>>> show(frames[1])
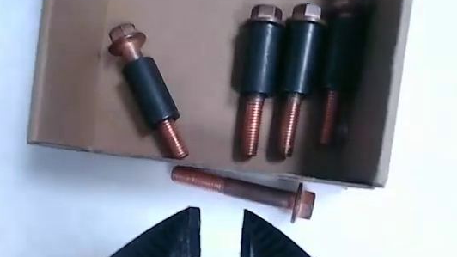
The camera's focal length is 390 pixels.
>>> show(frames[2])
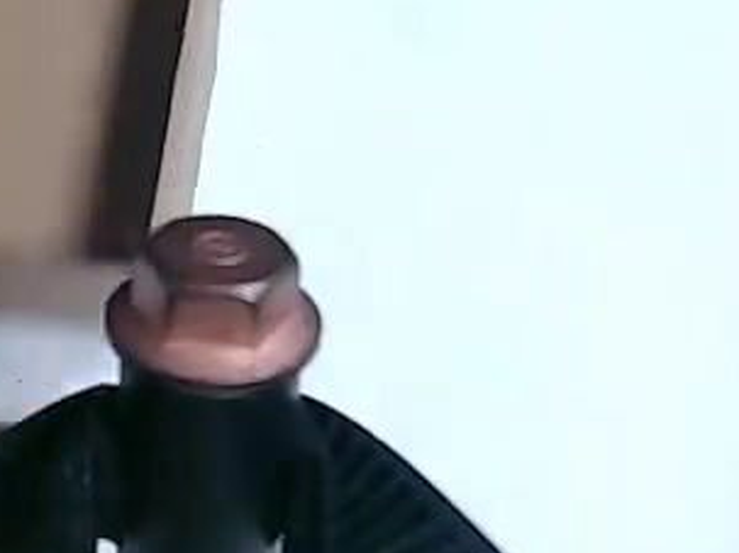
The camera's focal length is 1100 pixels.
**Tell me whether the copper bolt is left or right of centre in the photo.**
Left

